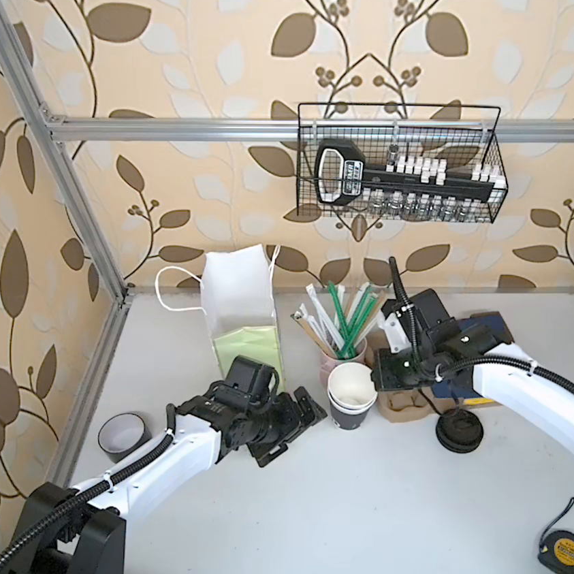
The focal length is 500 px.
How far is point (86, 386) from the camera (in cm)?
111.5
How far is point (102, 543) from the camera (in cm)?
42.6
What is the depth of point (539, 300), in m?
1.228
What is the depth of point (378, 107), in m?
0.918
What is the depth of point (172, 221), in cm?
111.4
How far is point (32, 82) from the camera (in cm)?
88.1
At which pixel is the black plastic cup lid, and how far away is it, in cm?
(458, 430), 96.3 cm
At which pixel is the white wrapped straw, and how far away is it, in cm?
(328, 321), 98.0 cm
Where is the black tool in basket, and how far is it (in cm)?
(342, 178), 86.1 cm
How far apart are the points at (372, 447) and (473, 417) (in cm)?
20.6
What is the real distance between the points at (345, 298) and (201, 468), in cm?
48.0
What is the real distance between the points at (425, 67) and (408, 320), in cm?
47.7
